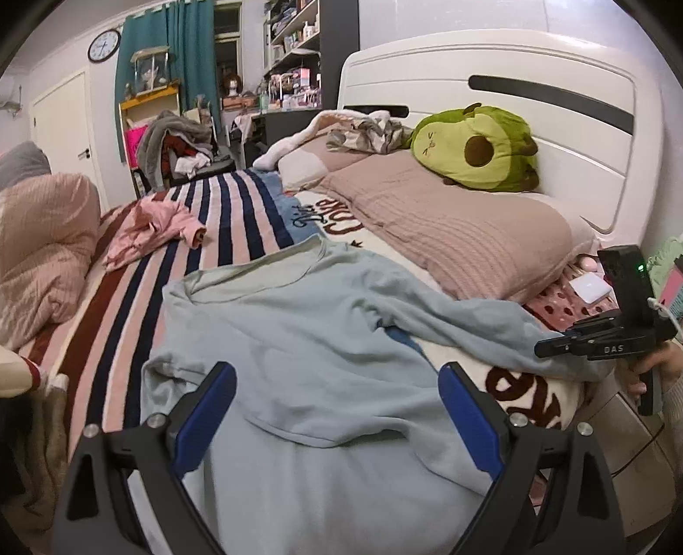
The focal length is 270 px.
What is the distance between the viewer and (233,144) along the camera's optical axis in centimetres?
234.5

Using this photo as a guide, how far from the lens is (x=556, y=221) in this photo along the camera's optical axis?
0.361 metres

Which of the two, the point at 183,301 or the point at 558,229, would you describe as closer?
the point at 183,301

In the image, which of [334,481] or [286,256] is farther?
[286,256]

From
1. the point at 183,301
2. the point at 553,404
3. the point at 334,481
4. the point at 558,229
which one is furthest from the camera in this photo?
the point at 558,229

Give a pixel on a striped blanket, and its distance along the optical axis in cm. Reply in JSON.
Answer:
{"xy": [235, 214], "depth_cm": 69.3}

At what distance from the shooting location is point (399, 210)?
20.61 inches

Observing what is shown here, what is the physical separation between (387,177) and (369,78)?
2.612ft

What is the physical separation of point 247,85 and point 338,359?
3.107 m

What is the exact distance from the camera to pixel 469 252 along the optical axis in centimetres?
35.4

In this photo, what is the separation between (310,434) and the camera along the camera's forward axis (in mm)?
201

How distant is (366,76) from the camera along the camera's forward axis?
3.398ft

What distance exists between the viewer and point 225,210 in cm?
72.8

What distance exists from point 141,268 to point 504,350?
2.231ft

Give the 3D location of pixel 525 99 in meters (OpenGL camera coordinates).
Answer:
(0.501, 0.492, -0.473)

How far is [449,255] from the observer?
0.376 m

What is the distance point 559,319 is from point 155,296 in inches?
26.42

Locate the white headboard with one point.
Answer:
(558, 83)

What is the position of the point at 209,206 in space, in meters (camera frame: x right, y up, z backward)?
(-0.426, 0.235, -0.774)
